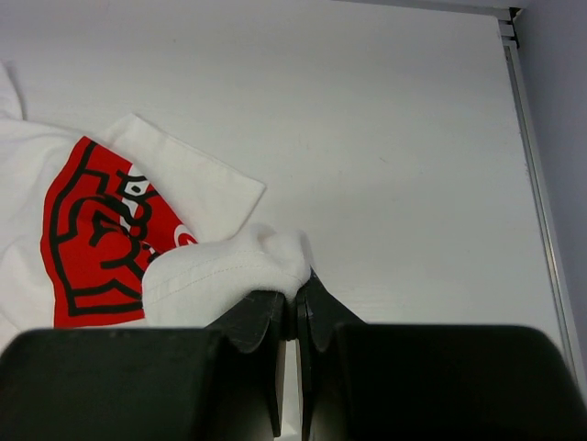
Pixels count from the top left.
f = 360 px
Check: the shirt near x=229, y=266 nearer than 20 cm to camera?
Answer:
yes
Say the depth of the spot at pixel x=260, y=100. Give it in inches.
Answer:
17.0 in
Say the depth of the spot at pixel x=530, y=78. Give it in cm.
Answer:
49.6 cm
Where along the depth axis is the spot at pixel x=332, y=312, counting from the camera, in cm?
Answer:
8.9 cm
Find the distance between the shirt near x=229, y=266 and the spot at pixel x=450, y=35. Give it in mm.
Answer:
513 mm
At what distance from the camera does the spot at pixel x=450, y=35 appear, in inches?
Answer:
19.3 in
